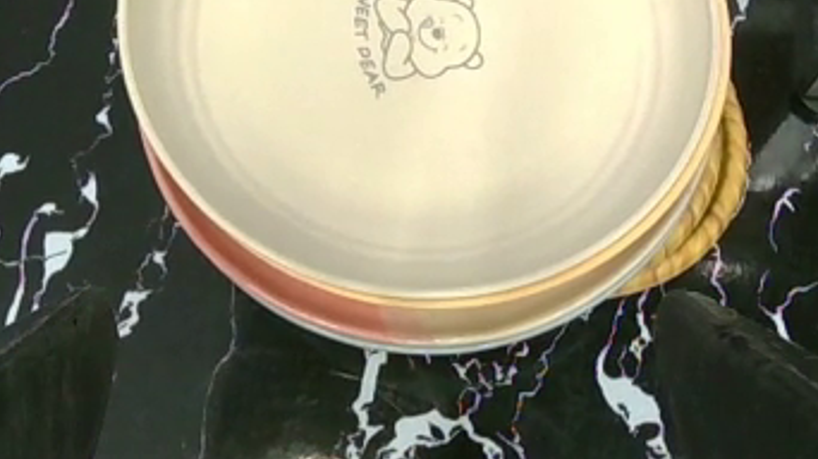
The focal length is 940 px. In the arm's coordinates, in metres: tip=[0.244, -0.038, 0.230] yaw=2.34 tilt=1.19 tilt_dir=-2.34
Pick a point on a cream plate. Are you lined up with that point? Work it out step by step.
Cream plate: pixel (426, 25)
Where the gripper would land if lowered vertically: (452, 433)
Error right in the image ≈ -0.004 m
Error up in the image ≈ 0.132 m
Image right, in the arm's axes = (cos(yaw), sin(yaw)) = (cos(2.34), sin(2.34)) = (-0.696, 0.718)
Image up, in the arm's axes = (-sin(yaw), cos(yaw)) = (-0.718, -0.696)
Move = error right × image right + error up × image up = -0.004 × (-0.696, 0.718) + 0.132 × (-0.718, -0.696) = (-0.092, -0.095) m
New position = tip + move = (0.244, -0.038) + (-0.092, -0.095) = (0.152, -0.133) m
Distance to move = √((-0.092)² + (-0.095)²) = 0.132 m
Lined up (within 0.02 m)? 0.132 ≥ 0.02, so no
